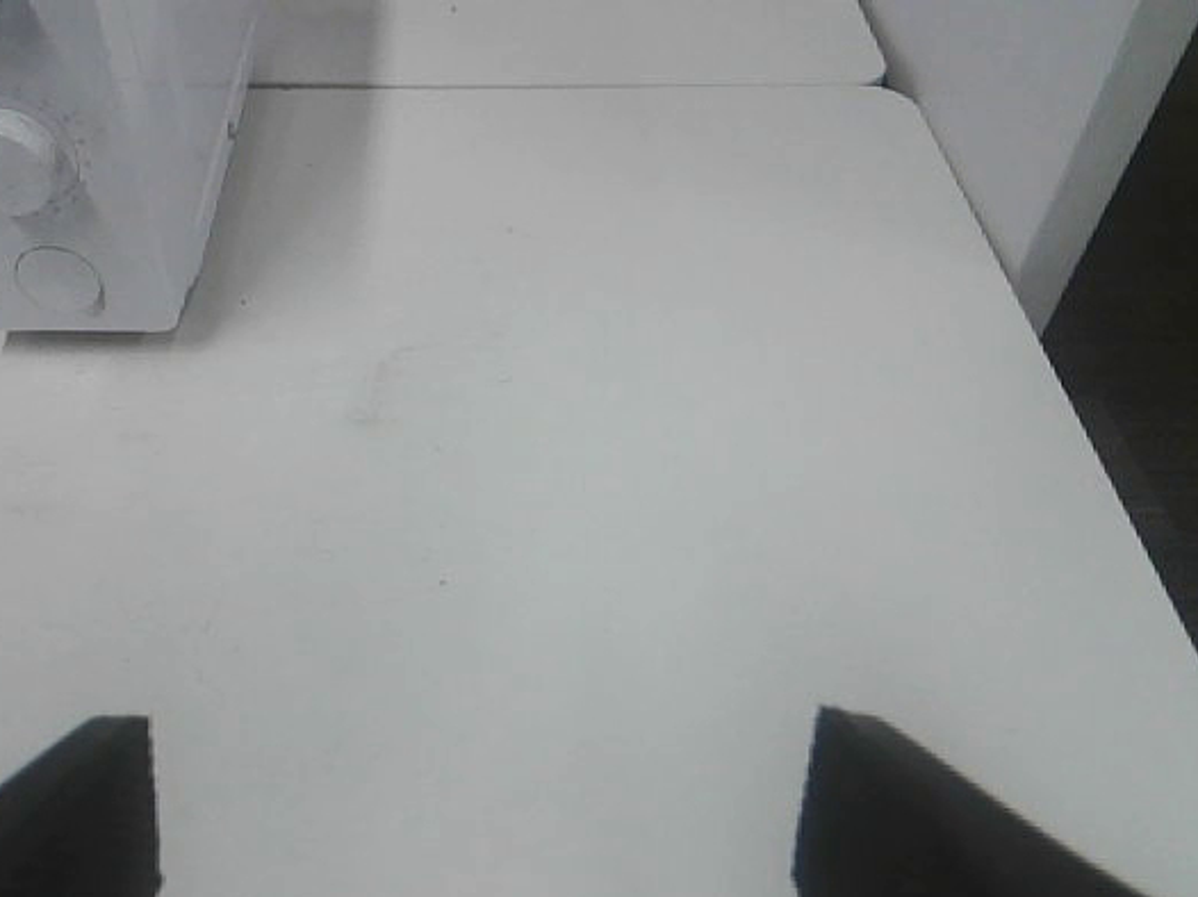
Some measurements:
Does the round button at column 58, row 278 measure less than 1.8 in from side to side? Answer yes or no.
Answer:
yes
Give the depth of the round button at column 58, row 278 relative to the camera. Use inches.
Answer:
19.5
